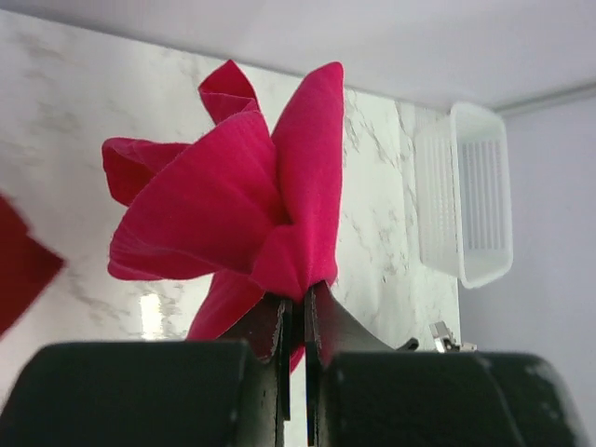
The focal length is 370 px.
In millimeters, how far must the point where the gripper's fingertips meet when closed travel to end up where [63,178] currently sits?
315

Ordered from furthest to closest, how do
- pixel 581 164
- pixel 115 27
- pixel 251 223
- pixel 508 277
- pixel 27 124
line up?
pixel 508 277
pixel 581 164
pixel 115 27
pixel 27 124
pixel 251 223

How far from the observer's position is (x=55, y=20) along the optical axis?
353 mm

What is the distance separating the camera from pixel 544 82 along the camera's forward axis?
2.157 feet

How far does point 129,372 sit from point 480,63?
64.0cm

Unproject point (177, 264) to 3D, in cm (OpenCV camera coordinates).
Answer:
(-5.3, 1.6, 15.4)

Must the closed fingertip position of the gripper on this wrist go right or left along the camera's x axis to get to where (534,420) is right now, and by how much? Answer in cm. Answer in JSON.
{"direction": "right", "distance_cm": 2.0}

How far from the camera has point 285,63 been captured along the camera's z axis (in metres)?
0.506

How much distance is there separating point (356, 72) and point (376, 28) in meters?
0.142

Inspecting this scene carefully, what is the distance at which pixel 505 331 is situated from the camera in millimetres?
848

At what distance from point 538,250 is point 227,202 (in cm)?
84.9

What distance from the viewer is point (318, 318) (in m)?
0.088

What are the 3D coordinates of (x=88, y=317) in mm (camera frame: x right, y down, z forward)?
(-218, 93, 366)

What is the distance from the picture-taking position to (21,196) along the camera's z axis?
1.086 feet

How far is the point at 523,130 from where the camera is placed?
31.18 inches

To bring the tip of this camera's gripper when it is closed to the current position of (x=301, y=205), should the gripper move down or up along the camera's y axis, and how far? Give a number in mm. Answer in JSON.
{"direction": "up", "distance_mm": 26}

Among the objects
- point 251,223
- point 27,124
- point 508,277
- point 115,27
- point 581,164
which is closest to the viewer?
point 251,223

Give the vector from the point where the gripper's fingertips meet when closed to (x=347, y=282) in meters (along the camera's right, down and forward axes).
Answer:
(0.077, 0.079, 0.467)

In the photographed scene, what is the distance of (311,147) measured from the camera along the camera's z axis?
0.141 m

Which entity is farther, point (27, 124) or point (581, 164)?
point (581, 164)

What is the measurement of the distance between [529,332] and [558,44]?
60.7 centimetres

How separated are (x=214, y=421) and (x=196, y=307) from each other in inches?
17.21

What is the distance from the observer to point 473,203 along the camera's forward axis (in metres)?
0.860

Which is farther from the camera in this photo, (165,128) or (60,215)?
(165,128)

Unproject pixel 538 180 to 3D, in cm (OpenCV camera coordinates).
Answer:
(50.7, -9.6, 77.8)

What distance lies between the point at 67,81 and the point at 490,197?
32.43 inches

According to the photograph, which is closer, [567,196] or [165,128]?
[165,128]
